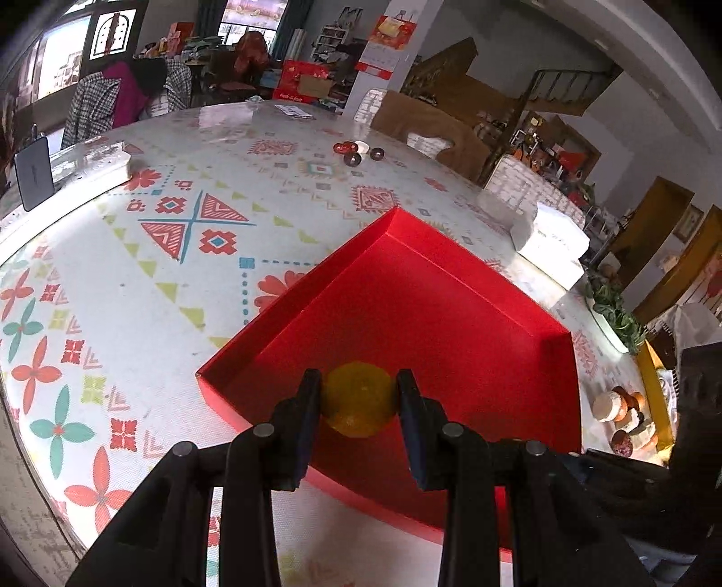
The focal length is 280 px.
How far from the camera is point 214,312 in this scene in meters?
0.16

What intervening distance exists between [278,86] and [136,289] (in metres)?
2.82

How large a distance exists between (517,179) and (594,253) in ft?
11.16

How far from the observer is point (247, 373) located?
13.8 centimetres

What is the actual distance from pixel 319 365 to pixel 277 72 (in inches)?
142.81

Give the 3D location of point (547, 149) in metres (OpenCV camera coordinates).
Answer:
(2.018, -1.671, 2.141)

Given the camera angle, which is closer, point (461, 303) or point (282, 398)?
point (282, 398)

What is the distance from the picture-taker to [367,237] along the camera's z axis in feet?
0.74

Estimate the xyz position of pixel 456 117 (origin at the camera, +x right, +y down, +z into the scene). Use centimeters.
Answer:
(124.5, -241.0, 282.1)

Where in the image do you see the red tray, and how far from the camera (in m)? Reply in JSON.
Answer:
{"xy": [451, 298], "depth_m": 0.246}

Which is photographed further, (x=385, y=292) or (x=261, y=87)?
(x=261, y=87)

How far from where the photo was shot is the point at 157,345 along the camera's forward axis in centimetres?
12.8

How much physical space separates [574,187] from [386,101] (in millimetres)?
2449

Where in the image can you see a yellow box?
(652, 375)

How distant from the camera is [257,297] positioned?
0.581ft

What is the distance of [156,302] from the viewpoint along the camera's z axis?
144 mm

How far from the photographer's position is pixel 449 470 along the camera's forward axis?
0.06 m

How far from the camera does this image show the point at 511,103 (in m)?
2.85

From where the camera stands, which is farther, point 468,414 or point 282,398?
point 468,414
